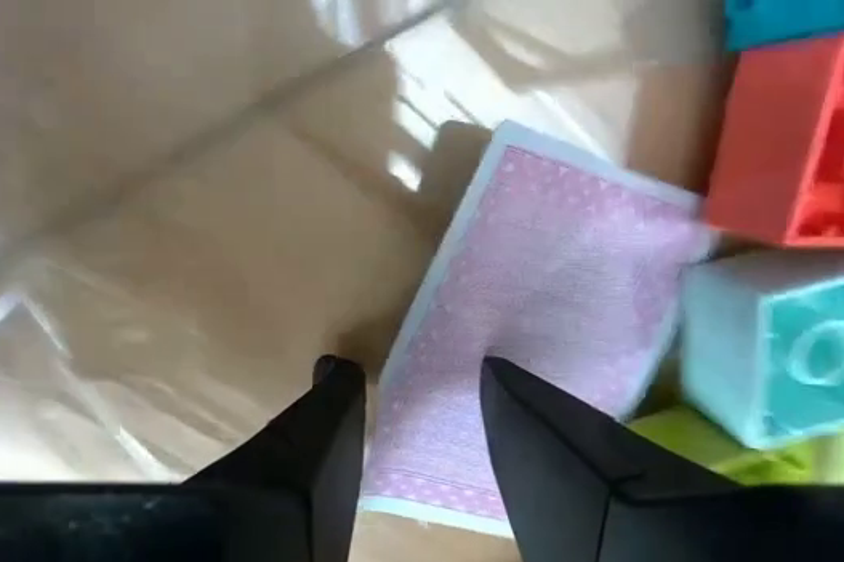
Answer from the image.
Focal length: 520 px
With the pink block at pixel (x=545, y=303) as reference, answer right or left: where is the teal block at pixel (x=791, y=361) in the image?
right
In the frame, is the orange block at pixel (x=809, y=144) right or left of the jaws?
right
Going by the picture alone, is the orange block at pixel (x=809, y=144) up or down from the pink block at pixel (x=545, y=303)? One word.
up
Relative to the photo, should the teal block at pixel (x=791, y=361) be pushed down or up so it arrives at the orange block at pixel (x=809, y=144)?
up
